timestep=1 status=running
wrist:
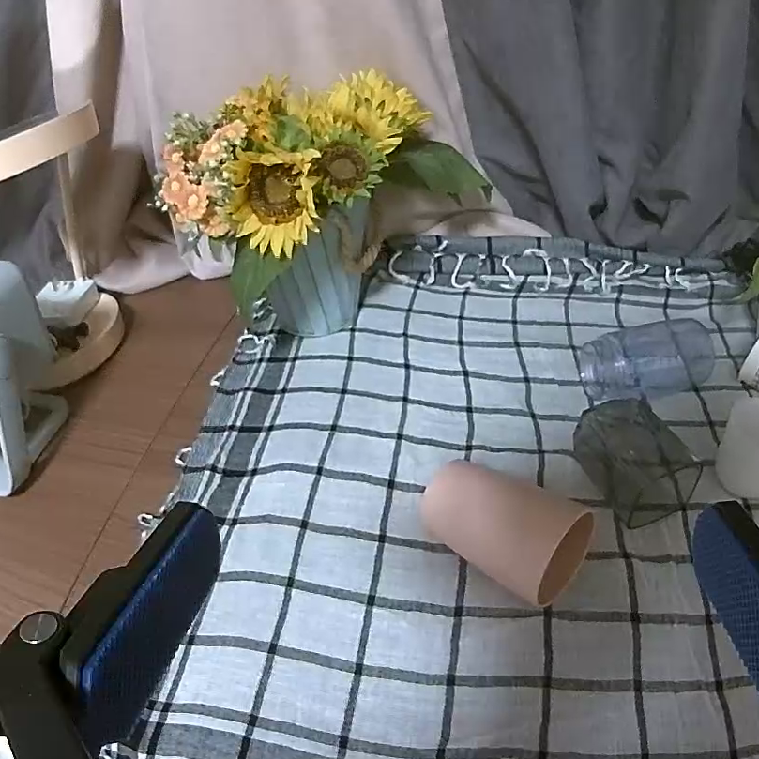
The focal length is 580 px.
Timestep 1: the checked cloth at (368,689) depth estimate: 30.8 centimetres
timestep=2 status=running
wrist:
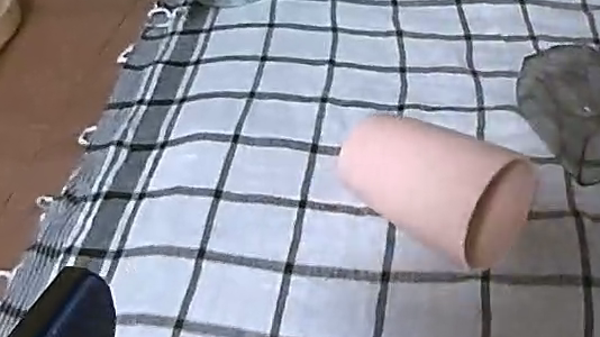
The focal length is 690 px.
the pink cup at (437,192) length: 12.2 centimetres
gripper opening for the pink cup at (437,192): 6.7 centimetres
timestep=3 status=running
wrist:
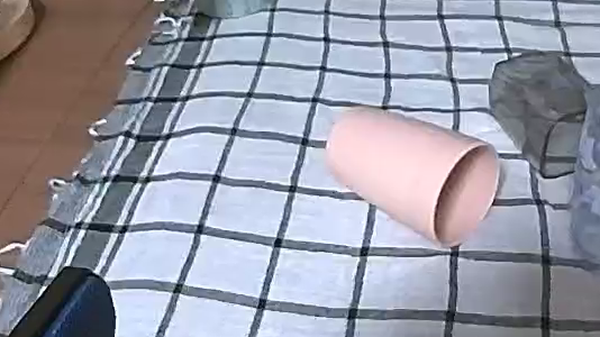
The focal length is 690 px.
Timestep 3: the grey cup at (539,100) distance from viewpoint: 50.0 centimetres
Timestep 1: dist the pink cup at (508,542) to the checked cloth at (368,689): 13.0 centimetres
